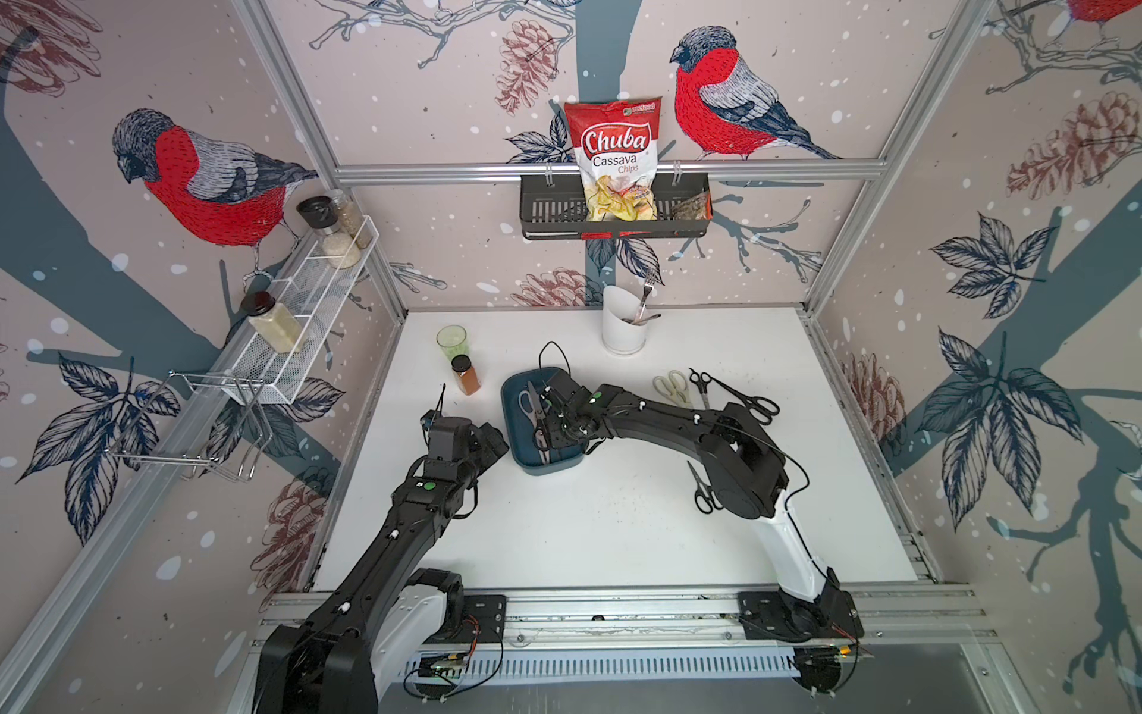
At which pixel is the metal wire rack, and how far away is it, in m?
(201, 420), 0.597 m
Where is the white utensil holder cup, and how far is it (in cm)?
(624, 332), 106.0 cm
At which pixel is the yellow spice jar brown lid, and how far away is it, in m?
(278, 325), 0.678 m
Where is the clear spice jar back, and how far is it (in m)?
(348, 218), 0.860 m
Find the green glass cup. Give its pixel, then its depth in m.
(452, 339), 1.115 m
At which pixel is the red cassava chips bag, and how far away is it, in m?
(616, 157), 0.835 m
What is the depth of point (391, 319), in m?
1.256
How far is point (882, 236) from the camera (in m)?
1.007
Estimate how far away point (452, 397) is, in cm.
105.2
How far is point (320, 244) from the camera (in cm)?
85.0
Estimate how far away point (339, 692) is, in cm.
38.7
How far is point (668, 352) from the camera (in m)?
1.147
